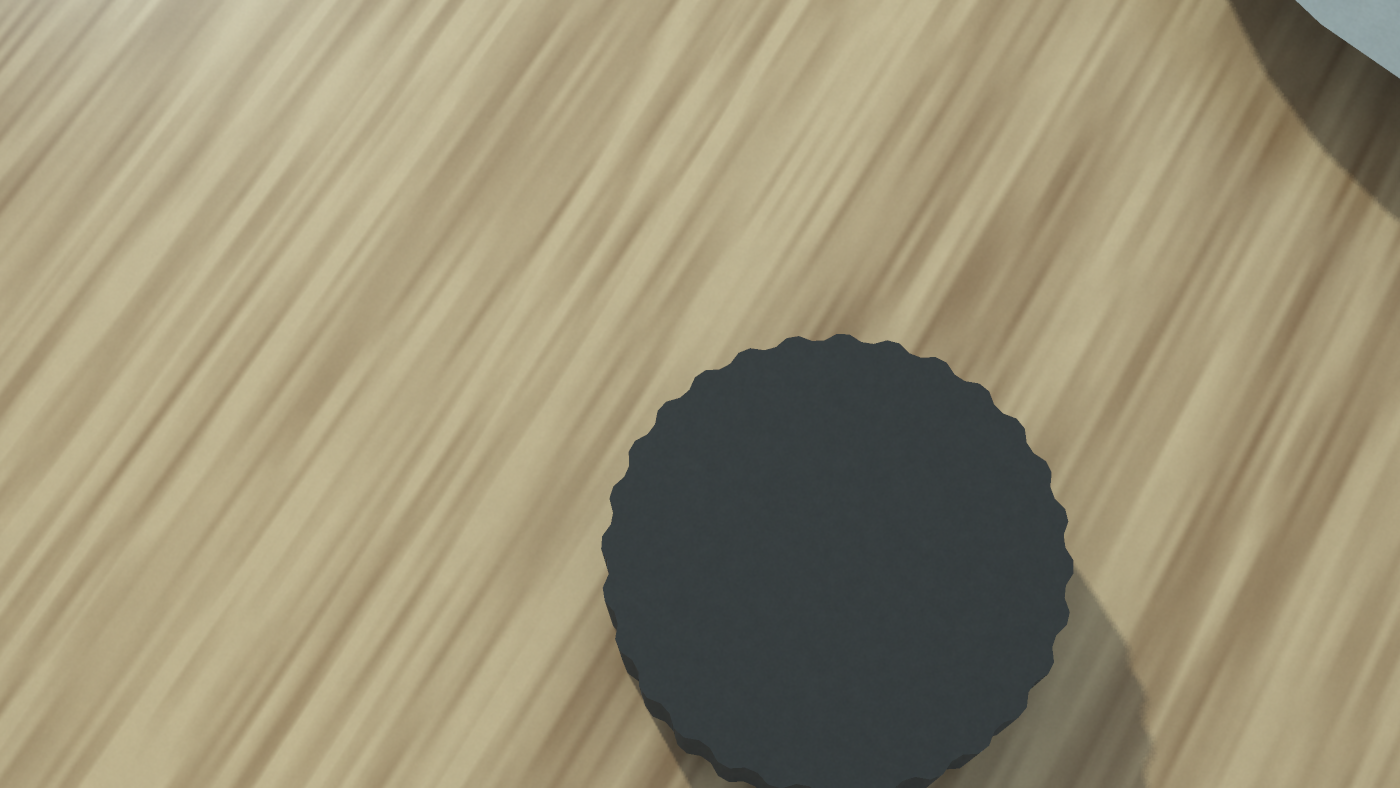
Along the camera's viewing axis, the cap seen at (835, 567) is 201 millimeters out.
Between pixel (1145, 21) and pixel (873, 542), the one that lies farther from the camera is pixel (1145, 21).
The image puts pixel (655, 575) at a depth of 201 millimeters.
